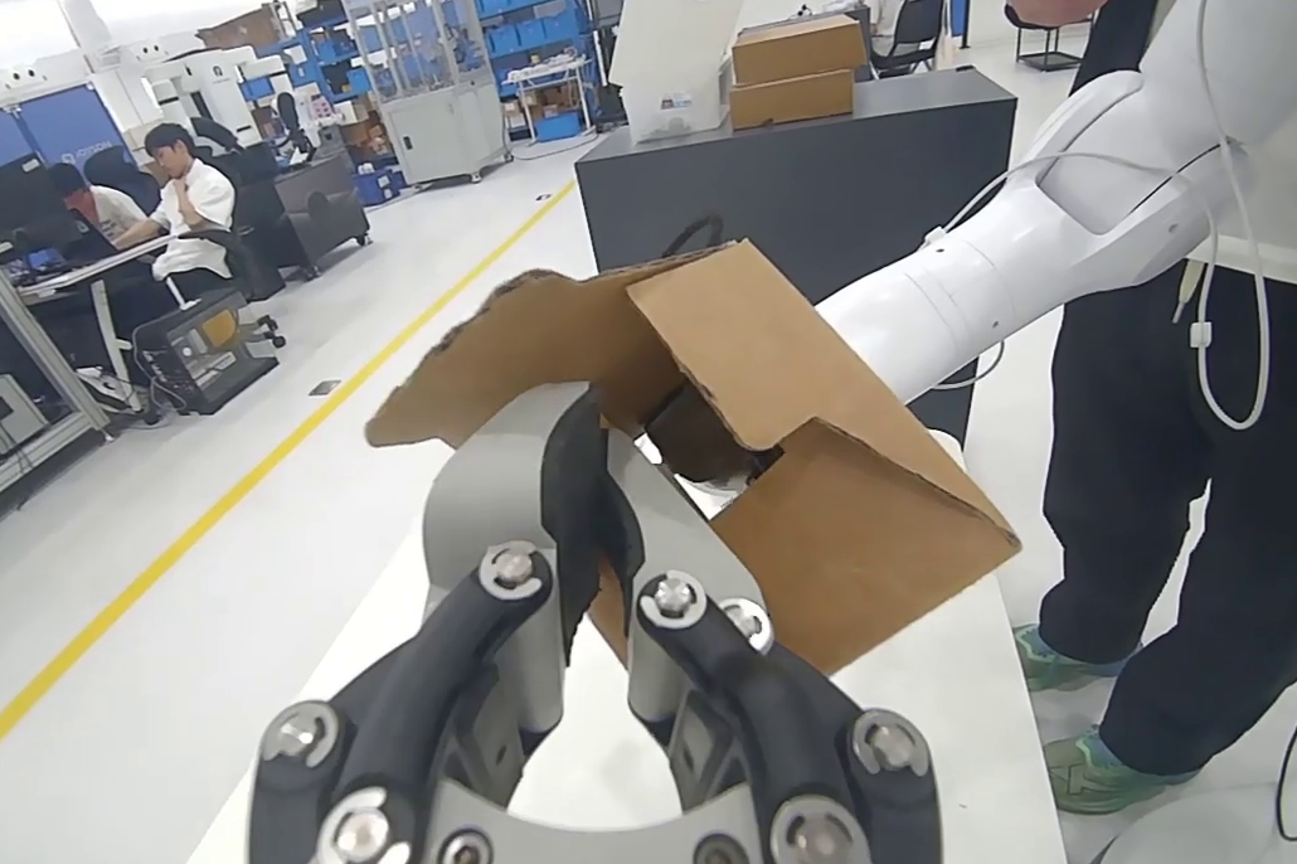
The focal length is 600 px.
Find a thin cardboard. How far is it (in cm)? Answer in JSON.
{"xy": [821, 93], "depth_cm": 100.6}
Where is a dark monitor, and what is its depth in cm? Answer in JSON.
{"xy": [15, 199], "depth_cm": 232.6}
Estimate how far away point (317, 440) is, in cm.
231.2
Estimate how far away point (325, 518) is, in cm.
189.7
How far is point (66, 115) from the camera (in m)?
4.67
